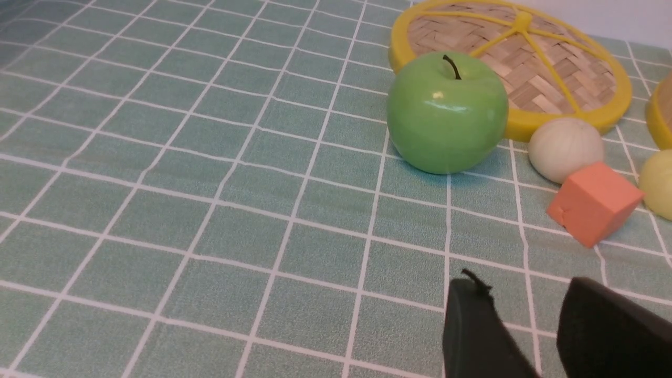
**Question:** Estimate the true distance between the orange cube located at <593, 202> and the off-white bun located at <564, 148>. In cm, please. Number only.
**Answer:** 5.1

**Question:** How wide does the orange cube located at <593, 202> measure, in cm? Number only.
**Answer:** 4.2

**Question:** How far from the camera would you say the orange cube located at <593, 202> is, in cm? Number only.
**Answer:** 28.6

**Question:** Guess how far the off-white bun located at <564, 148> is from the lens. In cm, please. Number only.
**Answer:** 32.2

